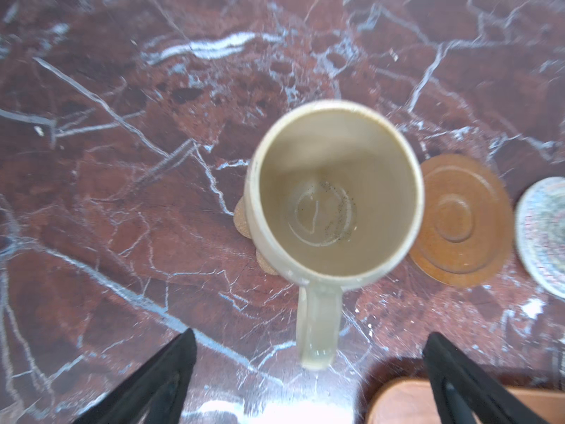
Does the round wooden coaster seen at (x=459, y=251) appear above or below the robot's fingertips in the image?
above
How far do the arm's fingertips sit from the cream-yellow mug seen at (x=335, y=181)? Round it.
0.12 m
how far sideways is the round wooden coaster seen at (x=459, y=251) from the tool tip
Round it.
right 0.13 m
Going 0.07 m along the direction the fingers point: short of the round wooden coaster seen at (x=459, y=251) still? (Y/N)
Y
